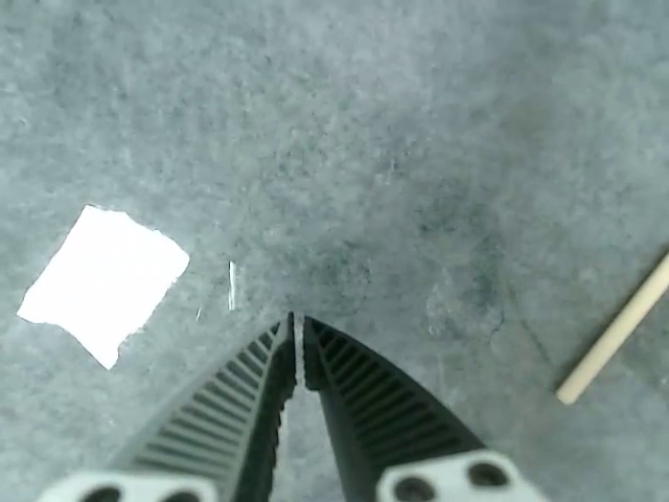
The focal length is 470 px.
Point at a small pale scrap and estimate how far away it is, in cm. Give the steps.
Position in the image: (115, 267)
Edges: (70, 333), (142, 227)
Span in pixels = √((142 − 70)² + (333 − 227)²) = 128 px
Physical span ≈ 3.9 cm
Depth = focal length × physical span ÷ span in pixels = 470 × 3.9 ÷ 128 = 14.3 cm
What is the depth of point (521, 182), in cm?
14.5
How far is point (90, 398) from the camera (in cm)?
14.6
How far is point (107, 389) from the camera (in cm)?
14.6
